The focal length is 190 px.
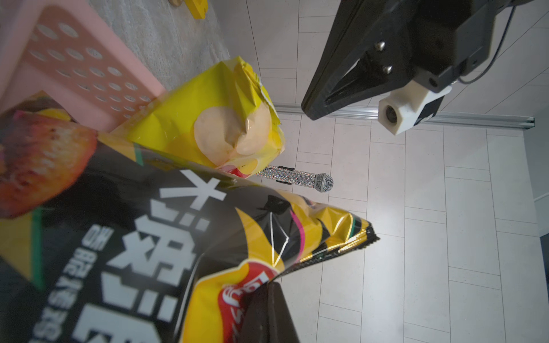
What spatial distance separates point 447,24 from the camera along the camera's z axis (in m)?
0.113

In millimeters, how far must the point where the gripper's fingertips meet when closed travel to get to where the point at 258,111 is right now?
105

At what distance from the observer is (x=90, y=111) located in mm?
183

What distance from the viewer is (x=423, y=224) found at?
645 millimetres

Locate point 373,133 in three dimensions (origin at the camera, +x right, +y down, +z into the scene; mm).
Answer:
(402, -166, 726)

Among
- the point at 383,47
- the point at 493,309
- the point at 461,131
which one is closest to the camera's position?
the point at 383,47

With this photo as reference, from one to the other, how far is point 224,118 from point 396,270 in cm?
73.3

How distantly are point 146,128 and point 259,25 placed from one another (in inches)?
18.47

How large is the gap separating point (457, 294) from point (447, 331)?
0.107 metres

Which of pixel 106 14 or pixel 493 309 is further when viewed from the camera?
pixel 493 309

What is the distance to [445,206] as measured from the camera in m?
0.650

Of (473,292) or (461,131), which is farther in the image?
(461,131)

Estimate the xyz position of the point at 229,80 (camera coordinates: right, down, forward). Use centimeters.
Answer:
(-2.8, -6.9, 14.2)

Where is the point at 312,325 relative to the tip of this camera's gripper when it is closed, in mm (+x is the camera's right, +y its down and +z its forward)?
(147, 382, 520)

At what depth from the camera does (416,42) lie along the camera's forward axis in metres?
0.139

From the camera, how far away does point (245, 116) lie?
0.136 m

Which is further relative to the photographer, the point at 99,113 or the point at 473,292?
the point at 473,292

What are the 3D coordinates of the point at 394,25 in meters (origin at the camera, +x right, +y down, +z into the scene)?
(0.085, -0.096, 0.128)

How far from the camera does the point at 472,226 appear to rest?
62.8cm

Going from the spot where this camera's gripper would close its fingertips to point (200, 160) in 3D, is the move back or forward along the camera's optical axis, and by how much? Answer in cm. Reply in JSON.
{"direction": "forward", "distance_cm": 5.6}

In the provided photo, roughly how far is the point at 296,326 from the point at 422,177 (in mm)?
818

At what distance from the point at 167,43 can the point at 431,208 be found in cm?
84.6

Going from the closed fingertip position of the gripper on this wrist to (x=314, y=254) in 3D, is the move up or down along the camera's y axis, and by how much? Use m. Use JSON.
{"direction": "up", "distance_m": 0.021}

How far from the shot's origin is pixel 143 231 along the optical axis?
0.184 ft

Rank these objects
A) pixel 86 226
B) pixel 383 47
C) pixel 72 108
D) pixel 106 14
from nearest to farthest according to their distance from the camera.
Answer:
pixel 86 226 < pixel 383 47 < pixel 72 108 < pixel 106 14

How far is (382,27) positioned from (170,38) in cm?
30.6

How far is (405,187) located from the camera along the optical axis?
676 millimetres
